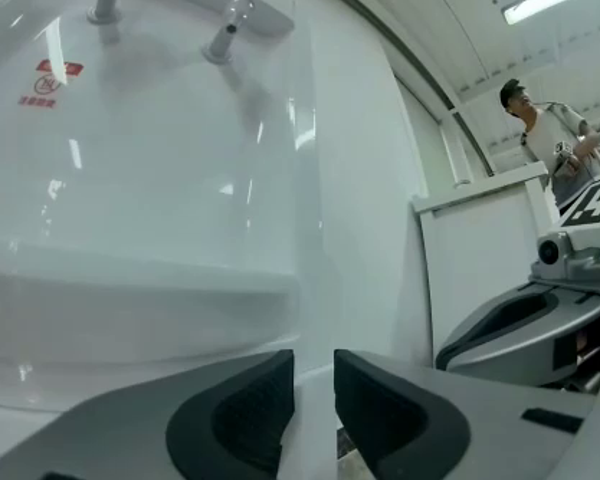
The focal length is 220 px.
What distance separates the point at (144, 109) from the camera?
It's about 4.5 in away.

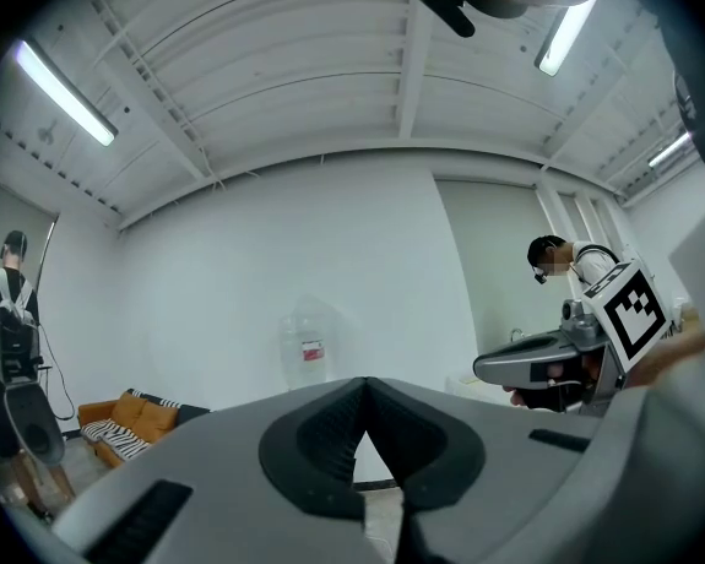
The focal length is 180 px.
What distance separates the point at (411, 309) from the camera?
It's about 45.8 in away.

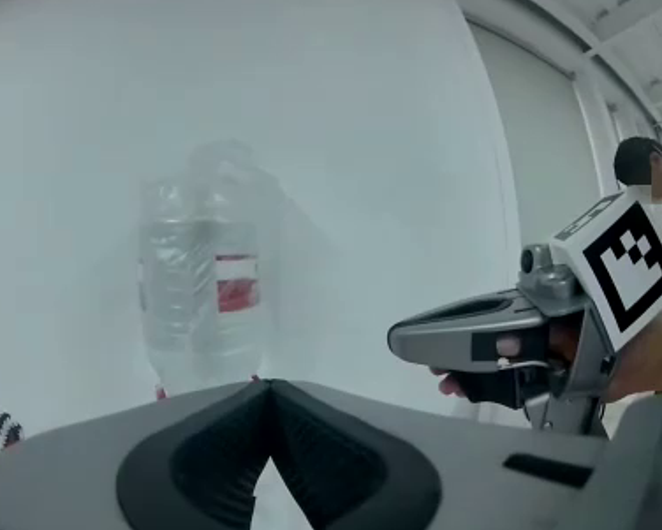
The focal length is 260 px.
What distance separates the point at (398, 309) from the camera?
It's about 31.6 in away.

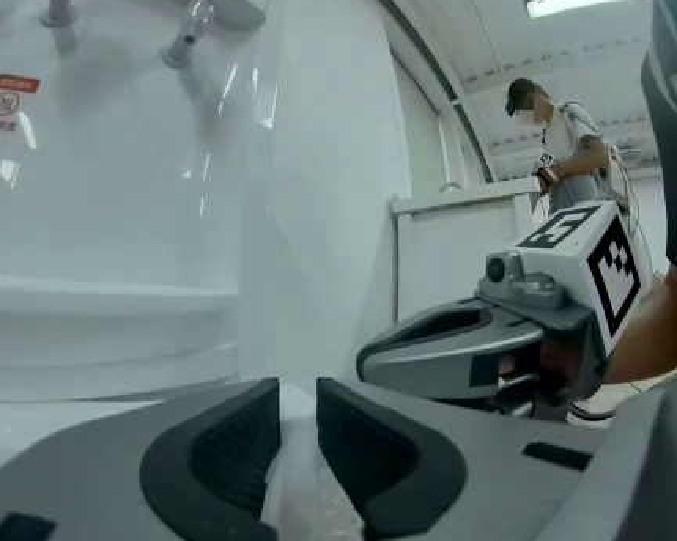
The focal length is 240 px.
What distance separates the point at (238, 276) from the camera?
It's about 6.0 in away.

